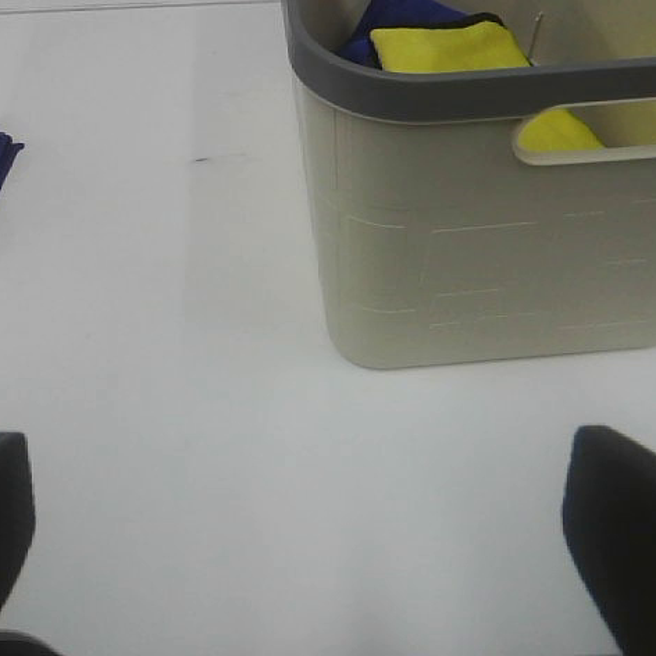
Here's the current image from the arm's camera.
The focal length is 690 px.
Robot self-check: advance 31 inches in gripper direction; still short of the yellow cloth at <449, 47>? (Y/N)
N
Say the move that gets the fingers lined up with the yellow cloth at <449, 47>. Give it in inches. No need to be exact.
5 right, 2 up
